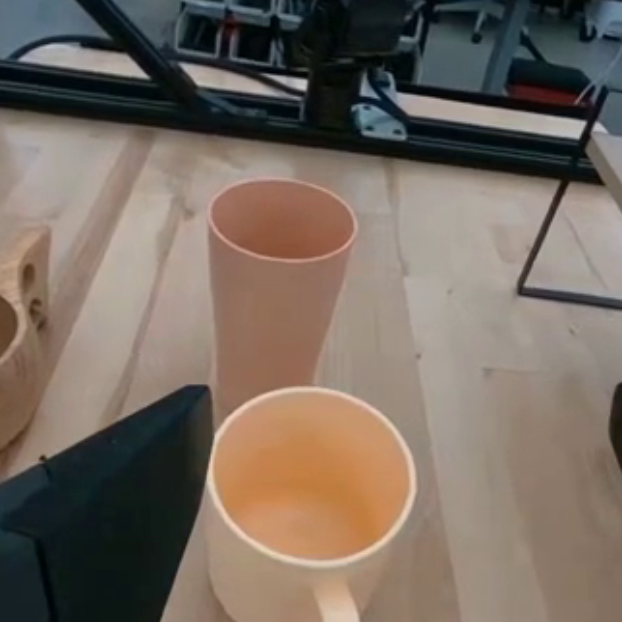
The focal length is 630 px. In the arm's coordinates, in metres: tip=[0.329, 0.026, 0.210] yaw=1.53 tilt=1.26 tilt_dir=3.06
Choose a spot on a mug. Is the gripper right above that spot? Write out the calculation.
Mug: at (310, 503)
Going straight down, the gripper lands: below the image
Offset right in the image ≈ -0.005 m
Offset up in the image ≈ 0.115 m
Image right, in the arm's axes = (cos(yaw), sin(yaw)) = (cos(1.53), sin(1.53)) = (0.041, 0.999)
Image up, in the arm's axes = (-sin(yaw), cos(yaw)) = (-0.999, 0.041)
Move = offset right · image right + offset up · image up = -0.005 · (0.041, 0.999) + 0.115 · (-0.999, 0.041) = (-0.115, 0.000) m
New position = tip + move = (0.329, 0.026) + (-0.115, 0.000) = (0.214, 0.026) m
Distance to move = √((-0.115)² + 0.000²) = 0.115 m
Lined up (within 0.02 m)? 0.115 ≥ 0.02, so no
